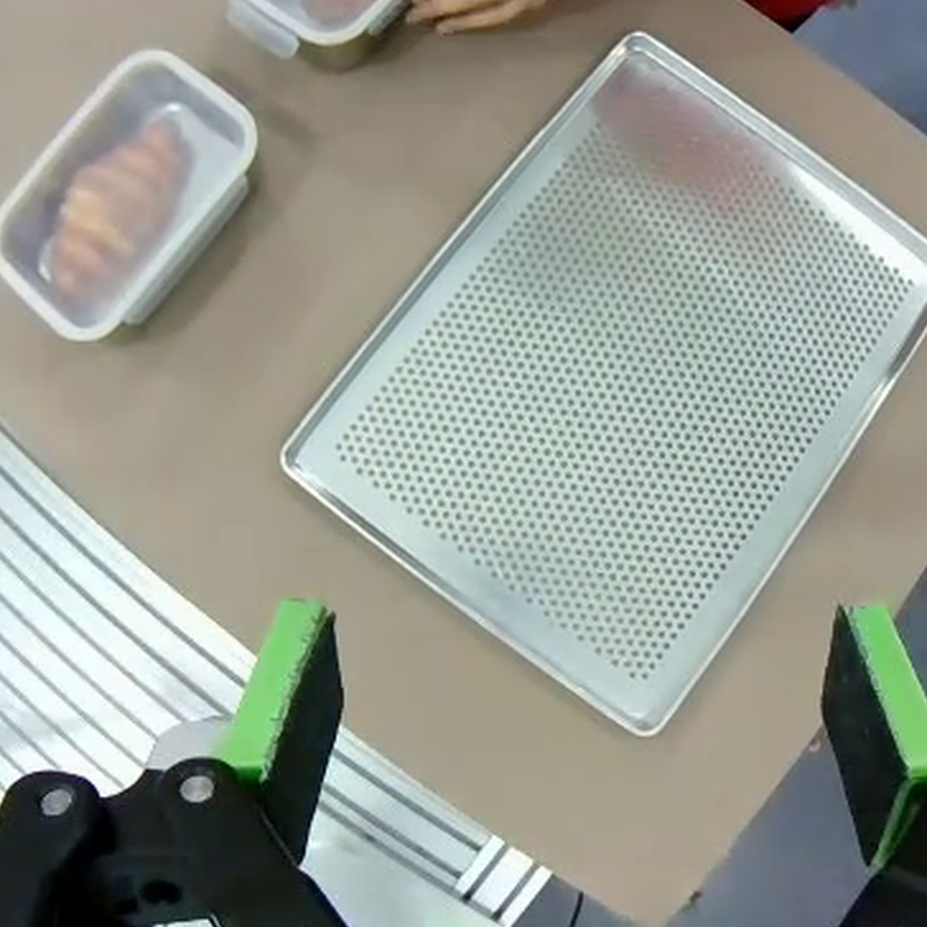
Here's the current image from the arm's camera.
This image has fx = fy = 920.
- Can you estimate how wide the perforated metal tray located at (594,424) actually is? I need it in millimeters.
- About 310 mm.
